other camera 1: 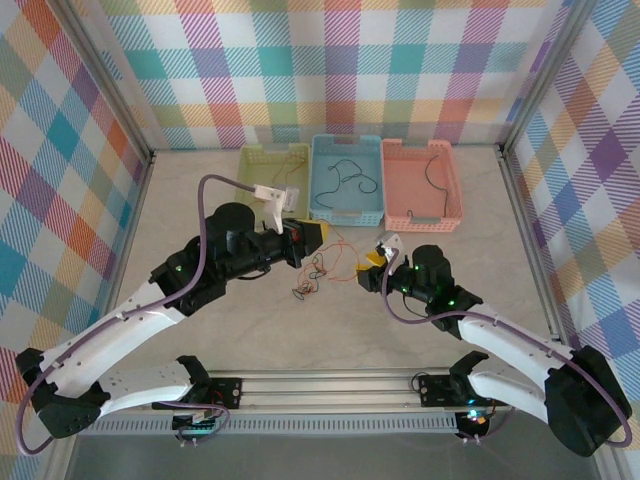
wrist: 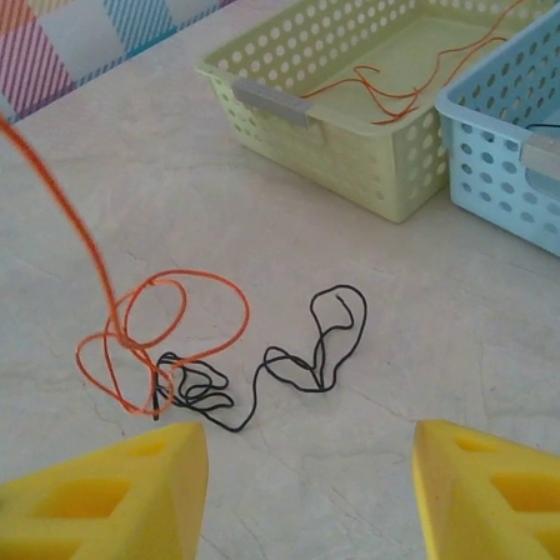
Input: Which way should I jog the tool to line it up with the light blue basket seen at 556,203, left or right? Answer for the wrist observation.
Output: right
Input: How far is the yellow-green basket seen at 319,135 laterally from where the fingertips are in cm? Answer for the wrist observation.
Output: 1.0 centimetres to the right
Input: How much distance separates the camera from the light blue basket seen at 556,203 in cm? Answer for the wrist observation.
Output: approx. 26.0 centimetres
